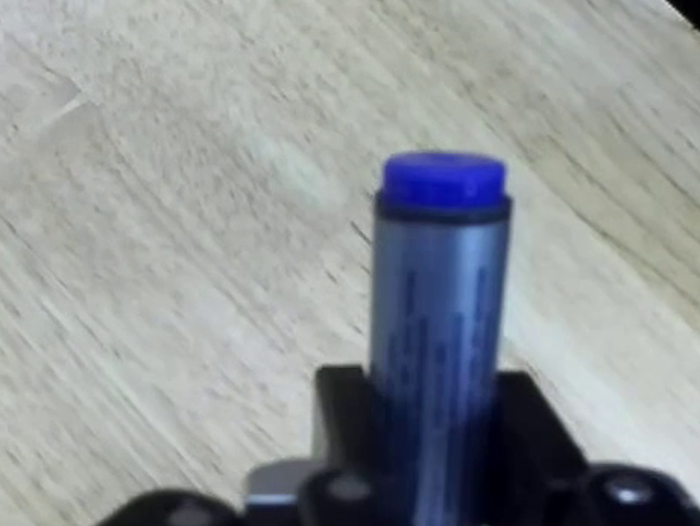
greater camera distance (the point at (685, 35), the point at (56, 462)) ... point at (685, 35)
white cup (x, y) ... no white cup in view
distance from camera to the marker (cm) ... 15
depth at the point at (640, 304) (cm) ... 40
